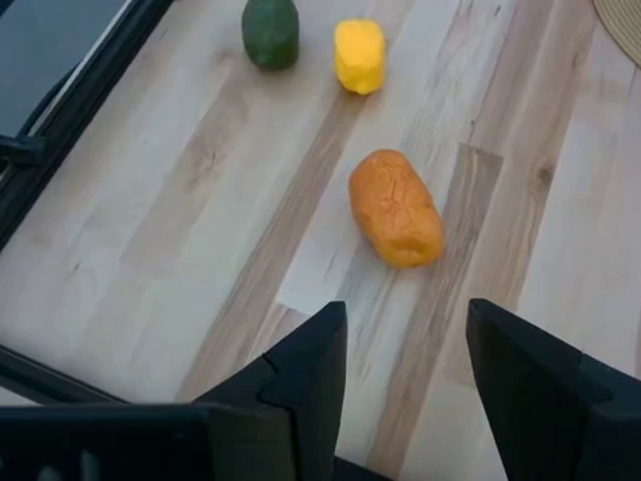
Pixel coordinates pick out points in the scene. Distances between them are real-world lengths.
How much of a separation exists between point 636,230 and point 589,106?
121 mm

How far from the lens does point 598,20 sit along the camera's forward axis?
0.39 meters

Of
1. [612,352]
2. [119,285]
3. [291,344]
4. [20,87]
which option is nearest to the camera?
[291,344]

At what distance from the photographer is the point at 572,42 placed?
1.272 ft

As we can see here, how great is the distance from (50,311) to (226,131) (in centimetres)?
20.4

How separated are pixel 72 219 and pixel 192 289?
0.13 meters

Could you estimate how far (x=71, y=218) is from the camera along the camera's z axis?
38.7cm

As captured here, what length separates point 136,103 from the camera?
1.371ft

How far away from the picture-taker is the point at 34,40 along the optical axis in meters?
1.64

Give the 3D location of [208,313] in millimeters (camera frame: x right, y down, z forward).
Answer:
(-85, 57, 345)

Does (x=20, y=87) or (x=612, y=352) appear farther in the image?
(x=20, y=87)

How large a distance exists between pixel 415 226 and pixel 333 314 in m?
0.21

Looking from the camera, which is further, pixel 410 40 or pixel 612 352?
pixel 410 40

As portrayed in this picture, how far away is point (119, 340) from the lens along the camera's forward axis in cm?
34.8

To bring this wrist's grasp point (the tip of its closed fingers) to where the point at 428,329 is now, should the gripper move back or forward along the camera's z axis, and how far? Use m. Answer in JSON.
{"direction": "forward", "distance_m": 0.212}

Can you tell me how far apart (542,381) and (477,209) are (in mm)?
300

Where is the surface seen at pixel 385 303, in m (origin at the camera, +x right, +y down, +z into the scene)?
(0.051, 0.049, 0.331)

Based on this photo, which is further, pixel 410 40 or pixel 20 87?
pixel 20 87

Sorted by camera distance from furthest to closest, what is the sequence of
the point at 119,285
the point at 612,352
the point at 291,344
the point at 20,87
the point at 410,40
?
the point at 20,87
the point at 410,40
the point at 119,285
the point at 612,352
the point at 291,344

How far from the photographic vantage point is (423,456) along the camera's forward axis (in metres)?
0.29

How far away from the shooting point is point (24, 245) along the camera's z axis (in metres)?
0.38

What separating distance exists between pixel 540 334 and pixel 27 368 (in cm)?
36.6

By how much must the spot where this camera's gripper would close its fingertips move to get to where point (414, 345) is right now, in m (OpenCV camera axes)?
(0.049, 0.058, 0.210)

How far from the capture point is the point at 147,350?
0.34 meters

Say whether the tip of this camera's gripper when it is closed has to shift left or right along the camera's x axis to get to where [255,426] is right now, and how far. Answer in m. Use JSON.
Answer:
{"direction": "left", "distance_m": 0.029}

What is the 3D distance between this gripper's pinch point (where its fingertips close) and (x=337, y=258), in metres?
0.24

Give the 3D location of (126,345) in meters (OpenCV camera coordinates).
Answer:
(-0.147, 0.080, 0.345)
